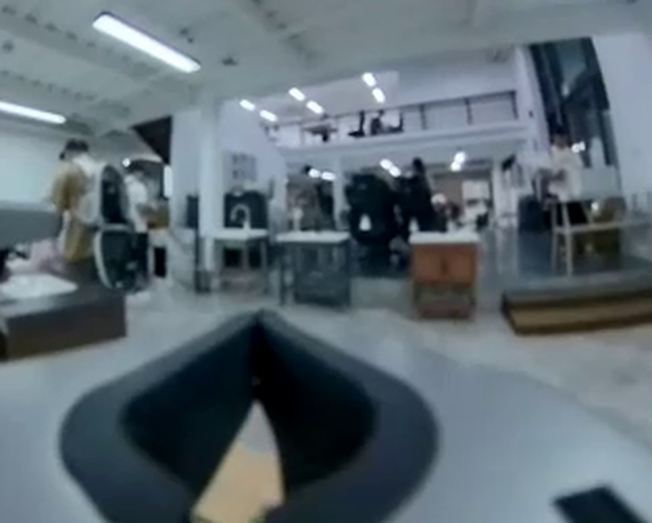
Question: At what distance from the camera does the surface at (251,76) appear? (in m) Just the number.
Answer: 3.44

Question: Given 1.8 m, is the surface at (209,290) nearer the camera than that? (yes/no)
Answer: No.

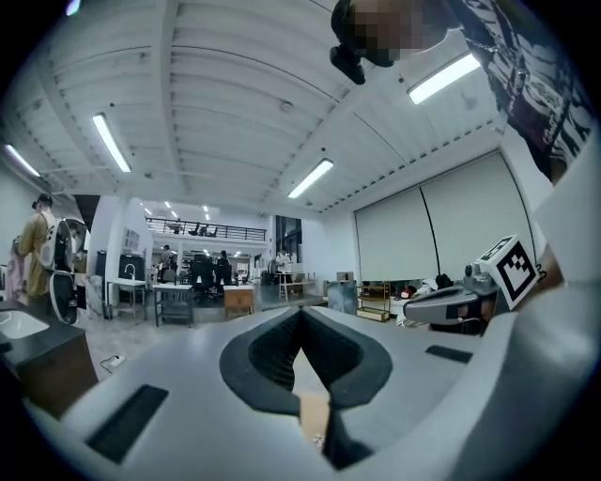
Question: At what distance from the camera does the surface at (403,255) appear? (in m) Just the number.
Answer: 2.56

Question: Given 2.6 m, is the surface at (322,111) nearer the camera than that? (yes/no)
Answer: Yes.

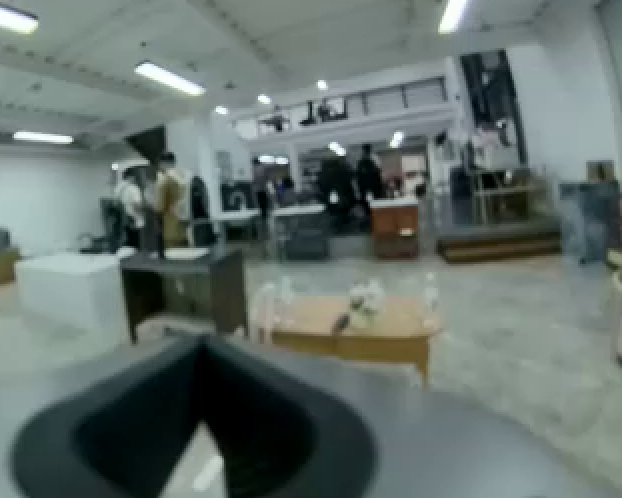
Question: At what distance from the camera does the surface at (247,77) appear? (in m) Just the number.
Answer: 4.04

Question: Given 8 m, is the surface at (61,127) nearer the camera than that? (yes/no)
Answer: Yes.

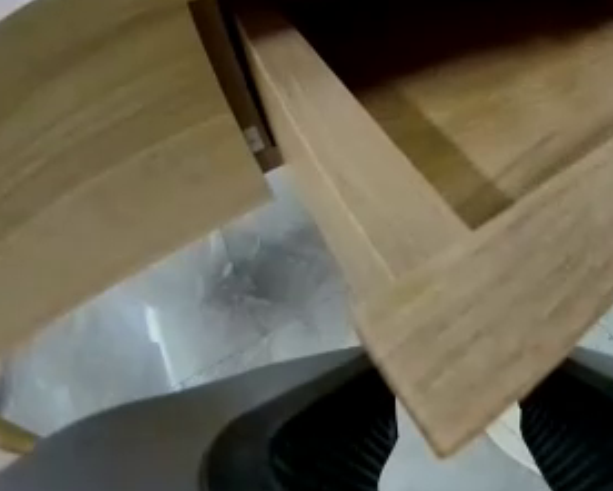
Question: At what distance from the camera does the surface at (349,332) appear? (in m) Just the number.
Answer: 0.50

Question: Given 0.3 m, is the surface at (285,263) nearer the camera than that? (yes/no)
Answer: No.

